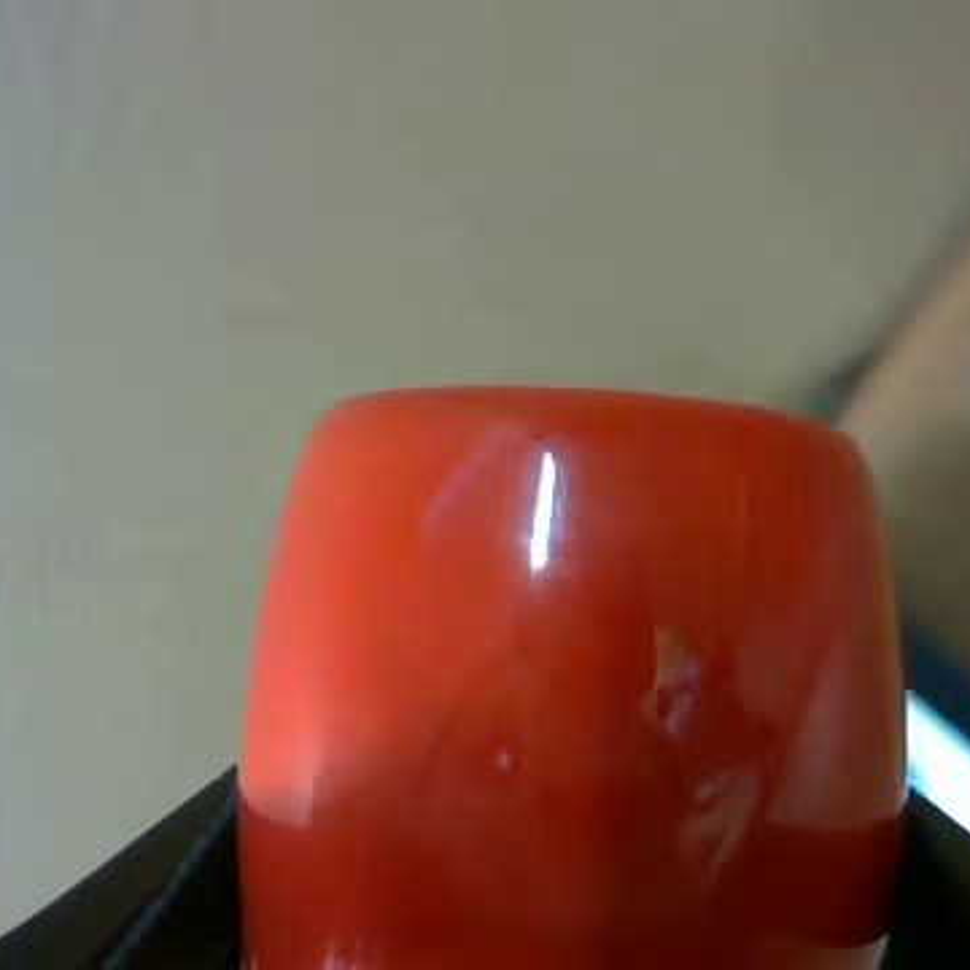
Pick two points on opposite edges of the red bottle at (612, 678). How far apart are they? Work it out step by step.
True span ~ 6.0 cm
Edges: (251, 678), (898, 678)
Apparent span = 898 - 251 = 647 px
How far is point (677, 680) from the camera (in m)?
0.070
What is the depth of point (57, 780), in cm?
28.0
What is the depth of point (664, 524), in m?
0.073
